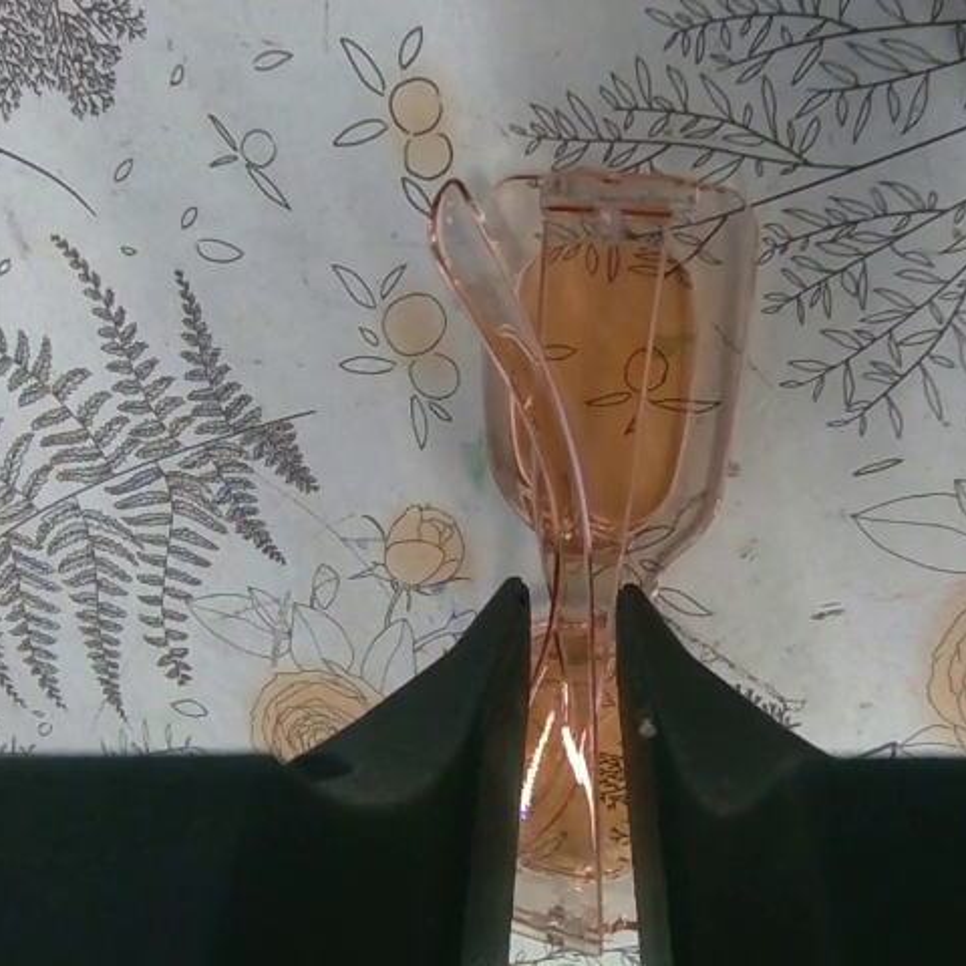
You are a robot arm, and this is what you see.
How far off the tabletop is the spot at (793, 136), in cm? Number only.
0.0
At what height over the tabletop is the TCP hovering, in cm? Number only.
1.6
